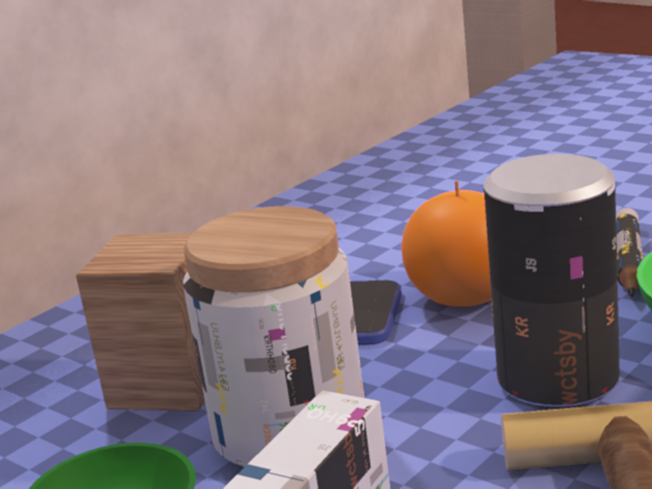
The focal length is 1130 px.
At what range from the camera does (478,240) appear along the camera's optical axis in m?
0.676

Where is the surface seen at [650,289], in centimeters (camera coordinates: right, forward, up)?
(18.9, 65.6, -2.6)

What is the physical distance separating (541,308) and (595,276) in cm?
3.1

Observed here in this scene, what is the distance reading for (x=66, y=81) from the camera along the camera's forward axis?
944mm

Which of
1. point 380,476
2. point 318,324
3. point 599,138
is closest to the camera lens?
point 380,476

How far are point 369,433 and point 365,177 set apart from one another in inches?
19.58

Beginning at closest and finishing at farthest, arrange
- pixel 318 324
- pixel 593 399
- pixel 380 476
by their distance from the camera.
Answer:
1. pixel 380 476
2. pixel 318 324
3. pixel 593 399

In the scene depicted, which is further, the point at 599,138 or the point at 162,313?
the point at 599,138

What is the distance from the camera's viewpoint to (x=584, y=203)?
54.6 cm

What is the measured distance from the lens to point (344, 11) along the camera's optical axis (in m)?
1.197

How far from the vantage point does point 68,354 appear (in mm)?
723

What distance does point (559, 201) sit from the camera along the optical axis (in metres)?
0.544

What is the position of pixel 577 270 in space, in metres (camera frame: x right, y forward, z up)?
(0.125, 0.559, -0.013)

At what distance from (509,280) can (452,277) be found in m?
0.109

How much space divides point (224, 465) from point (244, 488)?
0.142 m

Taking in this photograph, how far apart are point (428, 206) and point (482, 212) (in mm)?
36

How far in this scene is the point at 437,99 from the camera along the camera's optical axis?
1351mm

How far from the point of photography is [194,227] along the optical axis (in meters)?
1.084

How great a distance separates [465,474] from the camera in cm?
55.0

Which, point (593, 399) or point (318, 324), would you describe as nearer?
point (318, 324)

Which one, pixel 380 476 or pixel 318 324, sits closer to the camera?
pixel 380 476

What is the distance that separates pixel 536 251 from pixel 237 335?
15.3 cm

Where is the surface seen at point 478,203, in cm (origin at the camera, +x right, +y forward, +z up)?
(9.4, 69.1, 2.5)
